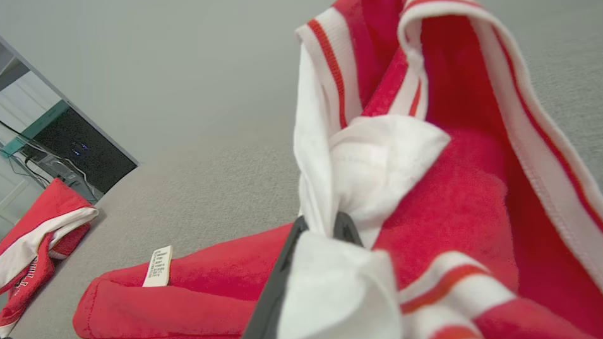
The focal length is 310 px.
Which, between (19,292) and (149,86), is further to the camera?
(149,86)

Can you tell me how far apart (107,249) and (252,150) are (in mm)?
204

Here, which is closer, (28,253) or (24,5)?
(28,253)

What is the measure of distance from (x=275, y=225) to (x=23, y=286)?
1.306 ft

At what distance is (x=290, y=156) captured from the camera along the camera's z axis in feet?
0.984

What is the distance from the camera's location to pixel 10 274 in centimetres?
41.7

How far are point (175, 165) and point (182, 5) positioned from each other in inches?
14.09

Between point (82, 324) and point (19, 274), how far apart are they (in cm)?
28.0

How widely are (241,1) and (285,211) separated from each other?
49.6 centimetres

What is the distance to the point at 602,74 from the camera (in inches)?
7.91

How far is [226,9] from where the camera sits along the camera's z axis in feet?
1.975

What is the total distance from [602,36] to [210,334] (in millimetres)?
367

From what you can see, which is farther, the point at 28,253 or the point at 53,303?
the point at 28,253

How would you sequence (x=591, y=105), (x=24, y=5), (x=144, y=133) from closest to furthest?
(x=591, y=105) → (x=24, y=5) → (x=144, y=133)

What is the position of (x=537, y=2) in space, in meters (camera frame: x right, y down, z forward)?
(0.365, -0.259, 0.452)

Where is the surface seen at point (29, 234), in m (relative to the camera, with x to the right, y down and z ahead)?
(-0.360, 0.086, 0.420)

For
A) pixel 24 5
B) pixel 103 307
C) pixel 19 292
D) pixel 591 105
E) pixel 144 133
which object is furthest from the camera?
pixel 144 133

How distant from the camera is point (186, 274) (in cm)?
21.1

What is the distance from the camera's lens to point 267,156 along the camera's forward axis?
32.6 centimetres

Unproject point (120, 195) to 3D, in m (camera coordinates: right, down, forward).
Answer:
(-0.278, 0.040, 0.491)

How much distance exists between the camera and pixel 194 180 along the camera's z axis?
37.6 centimetres

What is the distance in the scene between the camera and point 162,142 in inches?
36.82

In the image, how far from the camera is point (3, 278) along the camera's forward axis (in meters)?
0.415
